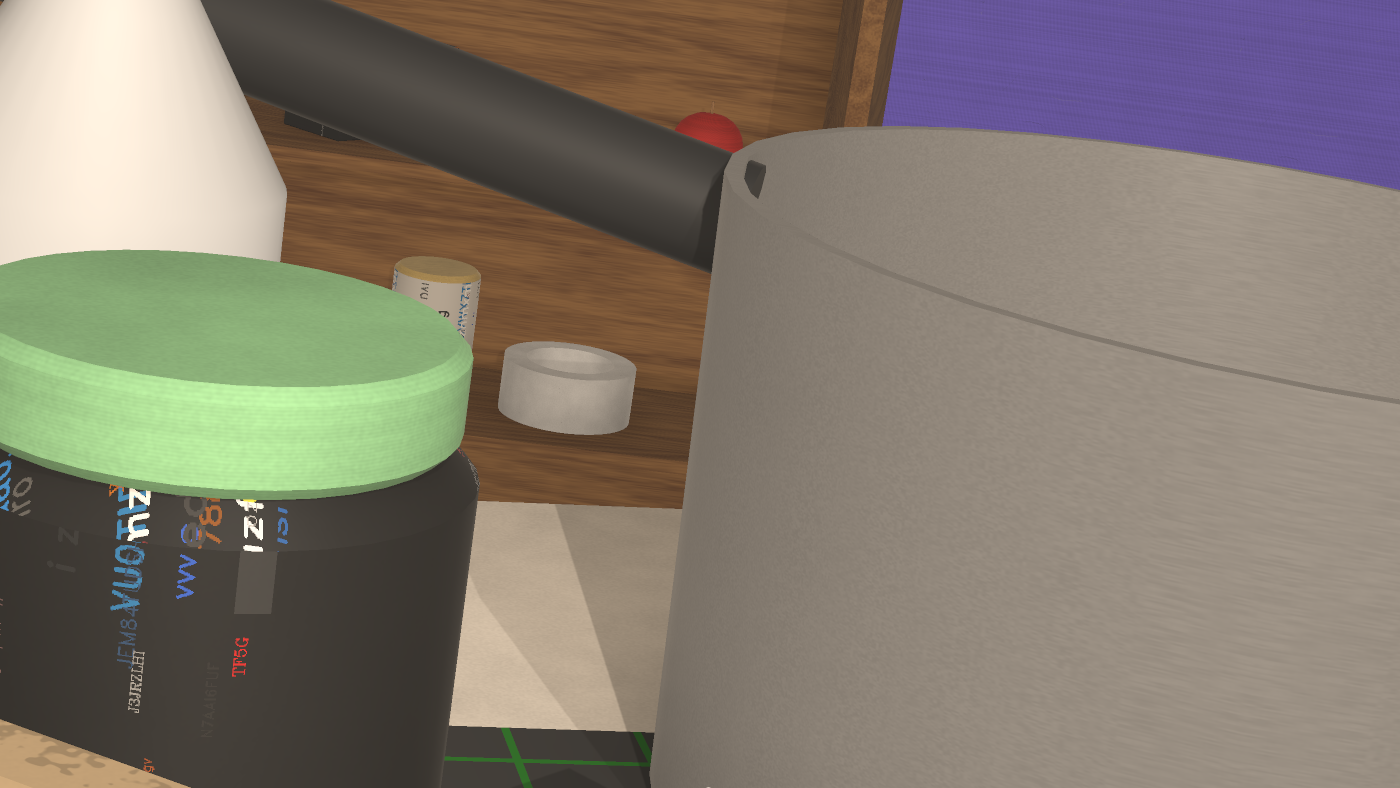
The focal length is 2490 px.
**Question:** Estimate the distance from the camera to the spot at pixel (521, 79). [meters]
**Answer:** About 0.452 meters

**Question:** How much distance separates the camera from the spot at pixel (319, 770), in meters?
**Answer:** About 0.326 meters

**Question:** Depth to the spot at pixel (295, 223), please. [meters]
**Answer:** About 2.208 meters

**Question:** the depth at the spot at pixel (815, 671), in meters?
**Answer:** About 0.393 meters

**Question:** Report the depth difference of the spot at pixel (1035, 366) with respect to the spot at pixel (226, 391). [meters]
**Answer:** About 0.049 meters

**Question:** How far is the spot at pixel (863, 528) from me, looking through this camera, in meters?
**Answer:** About 0.382 meters

**Question:** How far does the spot at pixel (226, 391) sit from the spot at pixel (295, 223), in meters?
**Answer:** About 1.929 meters

